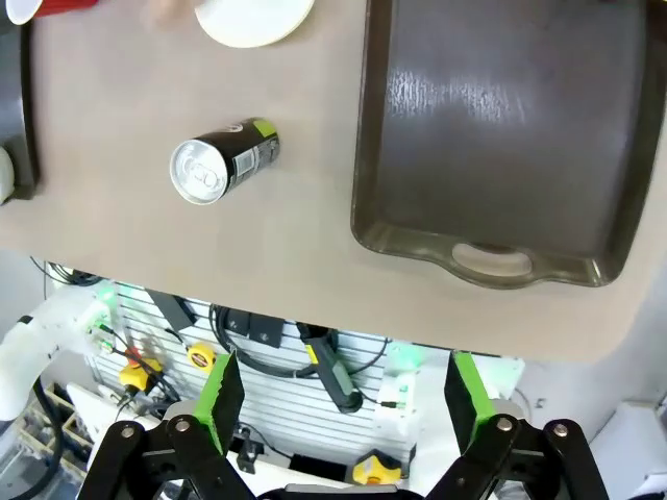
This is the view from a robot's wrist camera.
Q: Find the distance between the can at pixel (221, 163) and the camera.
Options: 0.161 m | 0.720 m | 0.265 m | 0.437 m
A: 0.265 m
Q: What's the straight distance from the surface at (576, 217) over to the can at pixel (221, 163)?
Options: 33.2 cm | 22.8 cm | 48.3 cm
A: 33.2 cm
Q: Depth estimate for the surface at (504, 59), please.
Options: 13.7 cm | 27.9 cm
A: 27.9 cm
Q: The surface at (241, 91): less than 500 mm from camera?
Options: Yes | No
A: Yes
